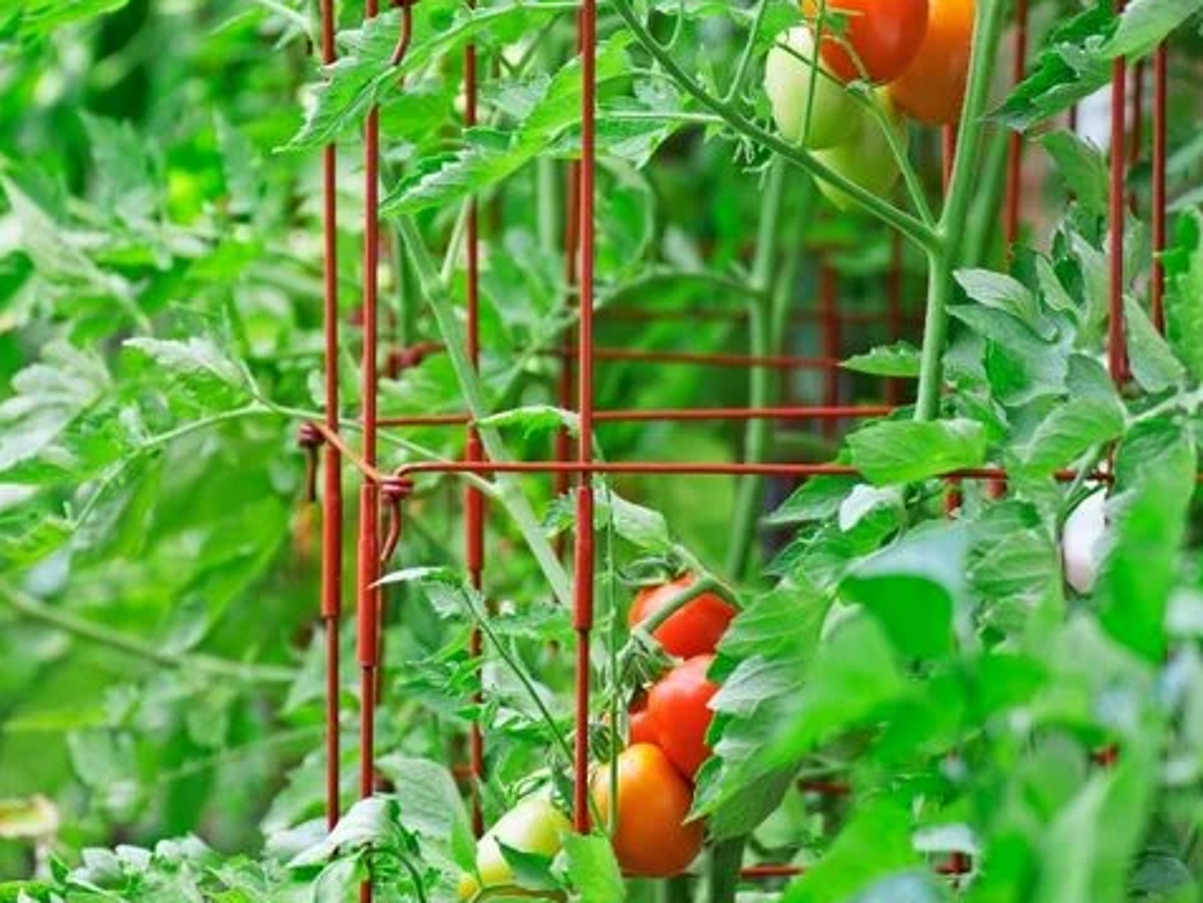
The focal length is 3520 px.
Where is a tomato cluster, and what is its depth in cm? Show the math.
Position in the image: (641, 765)
Opposite edges: (515, 891), (732, 606)
Span in the image = √((732 - 515)² + (891 - 606)²) = 358 px
True span ≈ 14.5 cm
Distance = focal length · true span / span in the image = 3520 · 14.5 / 358 = 142.6 cm
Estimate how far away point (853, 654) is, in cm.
108.6
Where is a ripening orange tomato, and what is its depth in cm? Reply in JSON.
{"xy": [868, 11], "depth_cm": 140.9}
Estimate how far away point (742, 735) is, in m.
1.339
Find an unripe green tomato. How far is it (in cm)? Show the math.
Position in the image: (808, 94)
Opposite edges: (780, 39), (836, 145)
Span in the image = √((836 - 780)² + (145 - 39)²) = 120 px
True span ≈ 4.9 cm
Distance = focal length · true span / span in the image = 3520 · 4.9 / 120 = 143.7 cm
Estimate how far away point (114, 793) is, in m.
2.009
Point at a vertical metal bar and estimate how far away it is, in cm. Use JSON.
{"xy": [470, 427], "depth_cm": 160.4}
